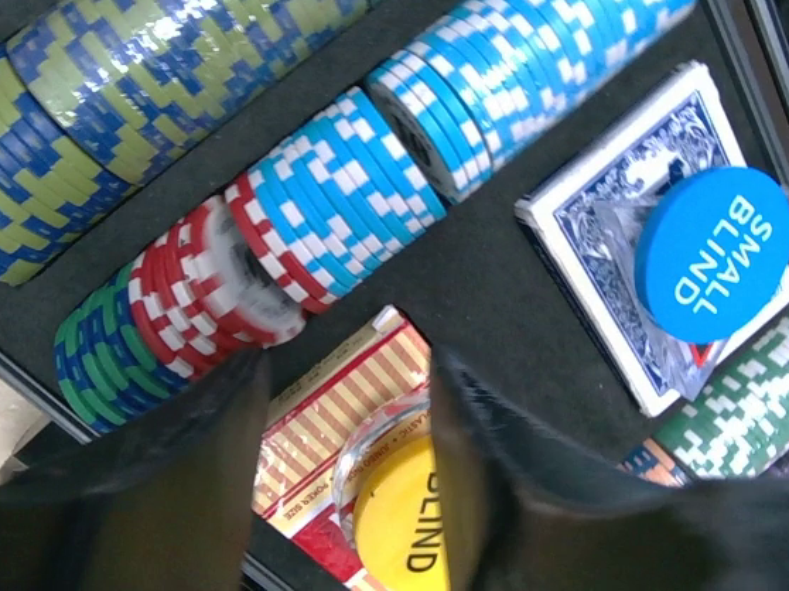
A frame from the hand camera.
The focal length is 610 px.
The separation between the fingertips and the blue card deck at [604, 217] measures 3.1 in.
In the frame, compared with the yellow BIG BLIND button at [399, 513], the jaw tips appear higher.
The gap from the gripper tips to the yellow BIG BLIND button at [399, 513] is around 1.7 in.
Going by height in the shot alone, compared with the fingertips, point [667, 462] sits lower.
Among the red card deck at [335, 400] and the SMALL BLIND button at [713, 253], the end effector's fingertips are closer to the red card deck.
